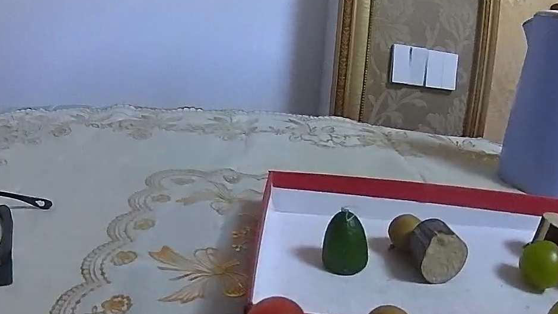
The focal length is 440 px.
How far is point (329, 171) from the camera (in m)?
0.474
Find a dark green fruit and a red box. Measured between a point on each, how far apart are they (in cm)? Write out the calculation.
Dark green fruit: at (344, 241), depth: about 27.7 cm
Red box: at (482, 311), depth: about 25.2 cm
Gap across the image: about 9.7 cm
Depth gap = 27.7 - 25.2 = 2.5 cm
Total distance = sqrt(gap across the image^2 + depth gap^2) = sqrt(9.7^2 + 2.5^2) = 10.0 cm
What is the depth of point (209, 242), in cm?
31.1
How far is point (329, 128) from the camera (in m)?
0.678
